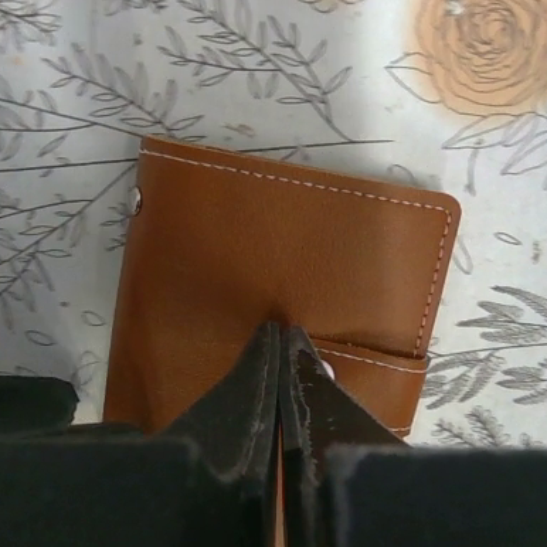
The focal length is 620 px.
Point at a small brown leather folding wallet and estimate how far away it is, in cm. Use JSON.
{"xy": [268, 240], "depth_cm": 14.9}
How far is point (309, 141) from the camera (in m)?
0.156
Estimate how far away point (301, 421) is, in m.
0.088
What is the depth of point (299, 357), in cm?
11.9
